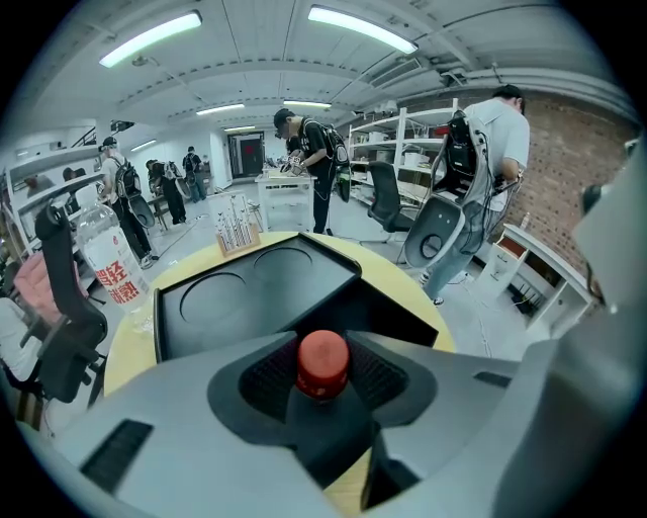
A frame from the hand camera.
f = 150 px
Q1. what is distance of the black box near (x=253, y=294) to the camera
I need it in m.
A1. 0.16 m.

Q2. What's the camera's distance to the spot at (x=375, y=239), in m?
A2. 2.03 m.

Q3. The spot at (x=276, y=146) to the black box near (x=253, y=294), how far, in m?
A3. 6.01 m.

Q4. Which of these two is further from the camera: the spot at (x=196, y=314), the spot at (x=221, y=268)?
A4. The spot at (x=221, y=268).

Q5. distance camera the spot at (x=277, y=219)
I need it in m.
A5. 2.49 m.

